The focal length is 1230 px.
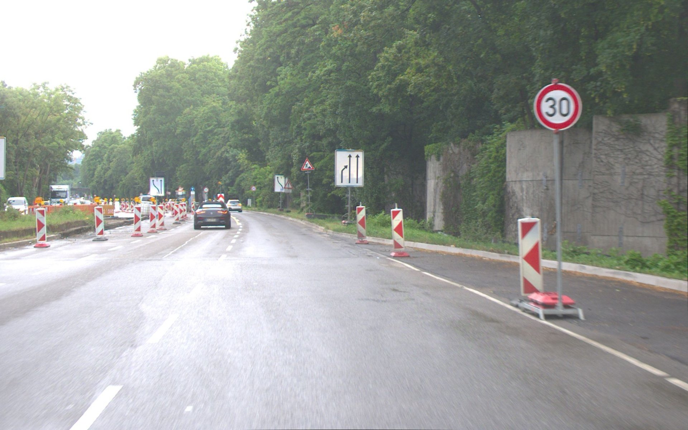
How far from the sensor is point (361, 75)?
63751mm

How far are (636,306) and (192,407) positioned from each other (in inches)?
400

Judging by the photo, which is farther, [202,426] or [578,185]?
[578,185]

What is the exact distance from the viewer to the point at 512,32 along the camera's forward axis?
40783 mm

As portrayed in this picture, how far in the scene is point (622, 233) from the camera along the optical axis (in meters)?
30.7

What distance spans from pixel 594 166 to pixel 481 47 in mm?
4756

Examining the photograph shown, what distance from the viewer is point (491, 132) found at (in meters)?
51.7

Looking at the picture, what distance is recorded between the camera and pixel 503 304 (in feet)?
59.9

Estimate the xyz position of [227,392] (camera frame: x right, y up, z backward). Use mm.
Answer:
(-908, -1437, -9756)

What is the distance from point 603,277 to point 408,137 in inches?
1852

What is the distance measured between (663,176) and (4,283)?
53.3ft

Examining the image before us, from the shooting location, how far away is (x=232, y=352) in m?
12.3

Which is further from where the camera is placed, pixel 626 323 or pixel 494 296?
pixel 494 296

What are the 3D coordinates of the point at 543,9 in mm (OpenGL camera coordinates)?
(5563, 5527, -33892)

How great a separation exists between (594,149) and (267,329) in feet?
74.9

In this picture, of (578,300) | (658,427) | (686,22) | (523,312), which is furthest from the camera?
(686,22)

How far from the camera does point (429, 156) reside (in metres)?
67.5

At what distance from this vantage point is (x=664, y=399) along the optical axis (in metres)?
9.59

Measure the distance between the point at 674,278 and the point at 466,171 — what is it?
29.9 m

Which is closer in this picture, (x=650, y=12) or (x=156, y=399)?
(x=156, y=399)

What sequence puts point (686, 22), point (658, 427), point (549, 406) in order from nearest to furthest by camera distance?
point (658, 427) < point (549, 406) < point (686, 22)

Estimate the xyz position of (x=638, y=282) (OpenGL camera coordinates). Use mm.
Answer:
(5405, -1297, -22403)

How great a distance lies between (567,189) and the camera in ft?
118
